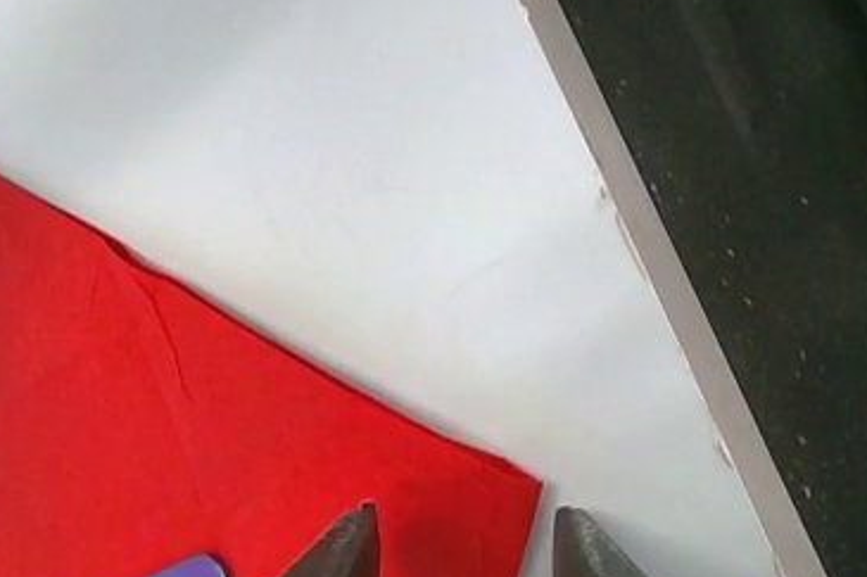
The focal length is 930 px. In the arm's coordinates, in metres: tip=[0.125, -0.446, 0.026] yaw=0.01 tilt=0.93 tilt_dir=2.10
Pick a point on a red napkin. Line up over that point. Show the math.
Red napkin: at (98, 430)
Going straight down, the gripper lands at: (505, 521)
Error right in the image ≈ -0.114 m
Error up in the image ≈ 0.009 m
Image right, in the arm's axes = (cos(yaw), sin(yaw)) = (cos(0.01), sin(0.01)) = (1.000, 0.010)
Image up, in the arm's axes = (-sin(yaw), cos(yaw)) = (-0.010, 1.000)
Move = error right * image right + error up * image up = -0.114 * (1.000, 0.010) + 0.009 * (-0.010, 1.000) = (-0.114, 0.008) m
New position = tip + move = (0.125, -0.446) + (-0.114, 0.008) = (0.011, -0.438) m
Length of the move = sqrt((-0.114)^2 + 0.008^2) = 0.114 m
Lined up already (within 0.02 m)? 0.114 >= 0.02, so no
